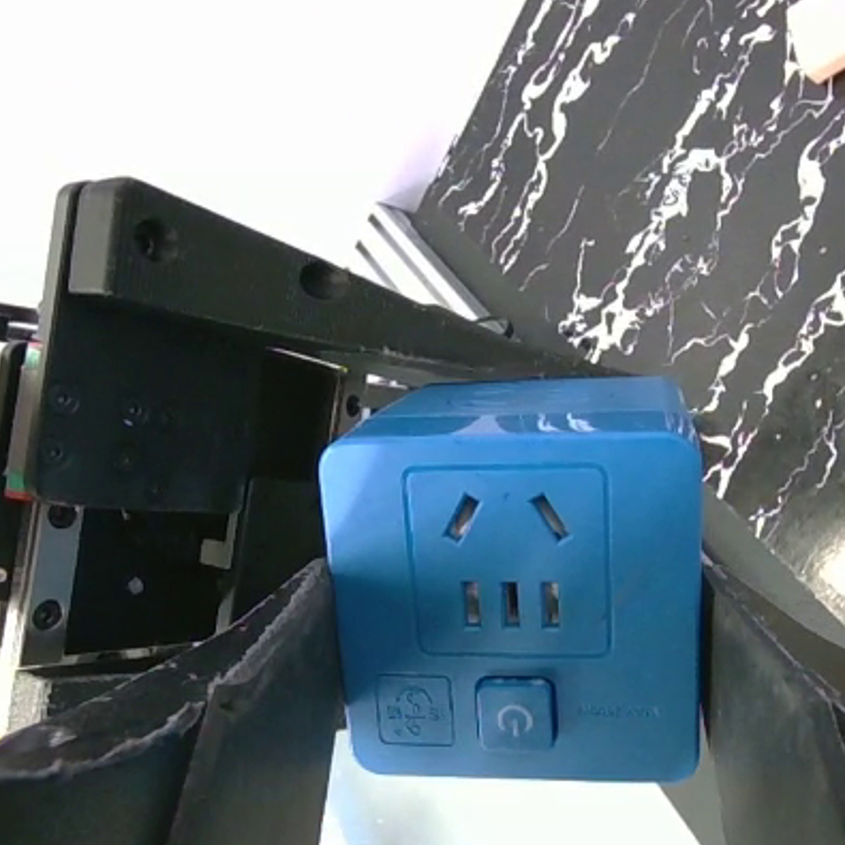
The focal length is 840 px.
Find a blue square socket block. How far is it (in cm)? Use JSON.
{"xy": [512, 525], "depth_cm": 12.5}
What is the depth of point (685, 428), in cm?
12.4
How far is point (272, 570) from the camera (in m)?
0.199
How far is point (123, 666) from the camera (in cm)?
16.7
